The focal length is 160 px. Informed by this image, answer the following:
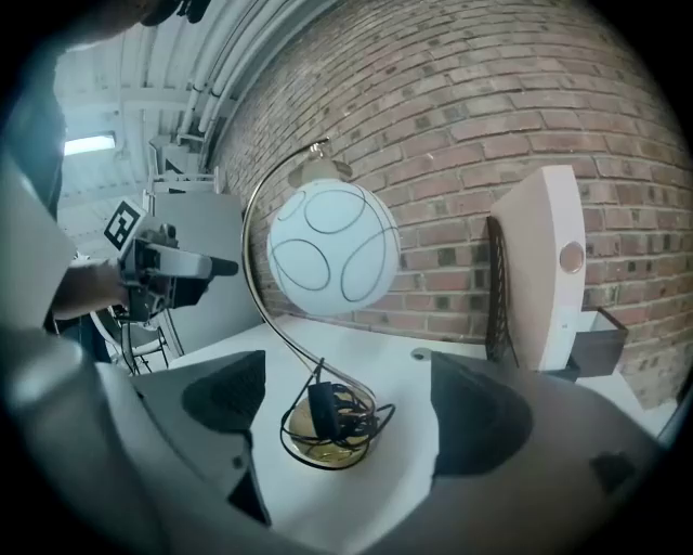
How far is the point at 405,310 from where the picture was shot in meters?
0.449

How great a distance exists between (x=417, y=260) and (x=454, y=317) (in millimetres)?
175

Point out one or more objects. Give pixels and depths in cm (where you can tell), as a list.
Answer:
- lamp [330,247]: 10.6 cm
- black cord [345,415]

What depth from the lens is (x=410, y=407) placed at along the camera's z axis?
22.8 centimetres

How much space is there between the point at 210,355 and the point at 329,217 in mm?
714

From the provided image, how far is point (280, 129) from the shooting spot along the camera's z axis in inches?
23.66

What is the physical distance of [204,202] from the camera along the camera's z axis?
664 millimetres

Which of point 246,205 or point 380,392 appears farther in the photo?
point 246,205

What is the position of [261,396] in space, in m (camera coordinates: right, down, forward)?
(-0.046, 0.065, 0.070)

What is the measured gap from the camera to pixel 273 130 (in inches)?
25.08

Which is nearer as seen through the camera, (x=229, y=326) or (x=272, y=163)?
(x=272, y=163)

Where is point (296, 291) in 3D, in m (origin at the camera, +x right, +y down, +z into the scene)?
(-0.039, 0.012, 0.122)

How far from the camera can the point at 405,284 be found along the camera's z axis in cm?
43.5

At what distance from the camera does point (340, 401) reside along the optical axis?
221 millimetres

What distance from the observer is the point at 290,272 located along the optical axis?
0.117 m

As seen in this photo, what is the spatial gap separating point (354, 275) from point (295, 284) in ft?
0.148

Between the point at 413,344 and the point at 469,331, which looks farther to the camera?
the point at 413,344

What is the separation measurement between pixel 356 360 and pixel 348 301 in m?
0.339
